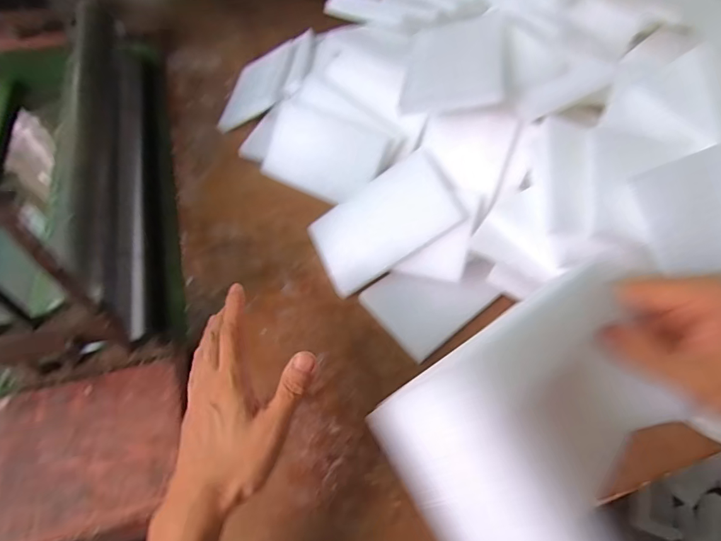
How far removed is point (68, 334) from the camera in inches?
15.78

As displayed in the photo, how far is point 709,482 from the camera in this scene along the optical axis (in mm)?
1006

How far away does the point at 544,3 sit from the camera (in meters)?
0.466

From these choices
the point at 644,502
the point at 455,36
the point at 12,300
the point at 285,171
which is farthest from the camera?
the point at 644,502

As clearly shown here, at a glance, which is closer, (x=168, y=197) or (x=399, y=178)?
(x=399, y=178)

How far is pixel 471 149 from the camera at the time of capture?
1.640 ft

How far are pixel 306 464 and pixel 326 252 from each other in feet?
0.793

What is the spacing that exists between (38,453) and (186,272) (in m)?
0.233

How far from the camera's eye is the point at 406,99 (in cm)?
45.8

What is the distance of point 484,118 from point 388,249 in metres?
0.191

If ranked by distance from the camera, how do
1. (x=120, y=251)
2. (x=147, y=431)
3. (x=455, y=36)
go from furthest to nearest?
(x=120, y=251) > (x=455, y=36) > (x=147, y=431)

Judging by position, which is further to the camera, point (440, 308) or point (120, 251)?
point (120, 251)

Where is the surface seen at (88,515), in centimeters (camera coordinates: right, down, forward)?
(-23.2, 21.1, 38.9)

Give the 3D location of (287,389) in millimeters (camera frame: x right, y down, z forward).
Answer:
(-52, 86, 315)

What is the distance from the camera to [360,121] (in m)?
0.597

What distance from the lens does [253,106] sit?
69.8 centimetres

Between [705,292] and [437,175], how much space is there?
0.329 m

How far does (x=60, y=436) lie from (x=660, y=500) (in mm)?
1341

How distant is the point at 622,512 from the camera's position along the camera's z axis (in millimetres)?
1063

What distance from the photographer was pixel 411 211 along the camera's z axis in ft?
1.720

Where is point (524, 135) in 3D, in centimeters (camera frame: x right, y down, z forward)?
(18.8, -15.5, 47.5)

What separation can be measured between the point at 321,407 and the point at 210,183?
0.387 metres
